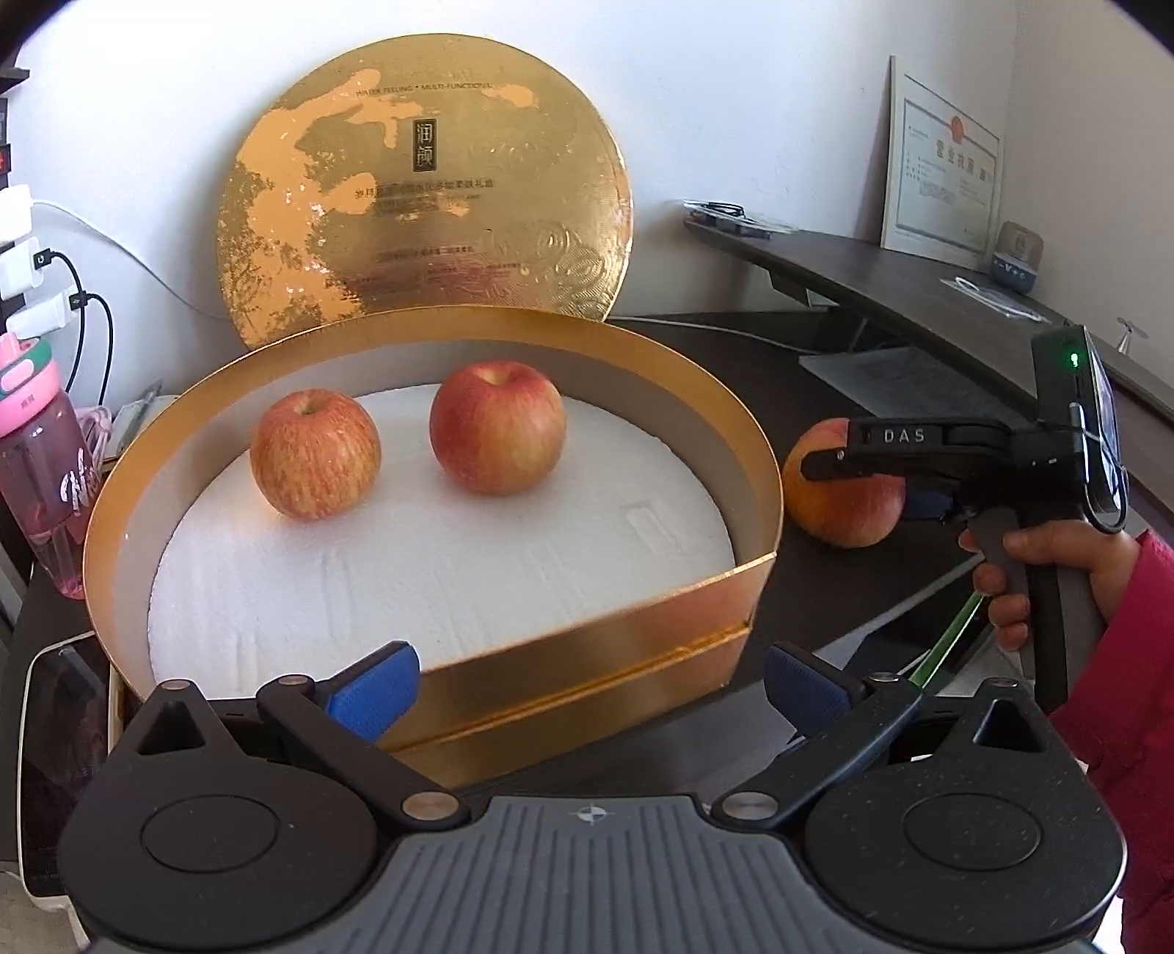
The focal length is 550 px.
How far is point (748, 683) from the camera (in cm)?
25.5
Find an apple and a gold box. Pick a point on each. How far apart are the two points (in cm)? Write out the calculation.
Apple: pixel (499, 419), depth ≈ 28.2 cm
Gold box: pixel (503, 710), depth ≈ 18.1 cm
Difference in the image plane ≈ 12.0 cm
Depth difference = 28.2 - 18.1 = 10.1 cm
Straight-line distance = sqrt(difference in the image plane^2 + depth difference^2) = sqrt(12.0^2 + 10.1^2) = 15.7 cm
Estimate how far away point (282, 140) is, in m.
0.308
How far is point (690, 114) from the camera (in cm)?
49.1
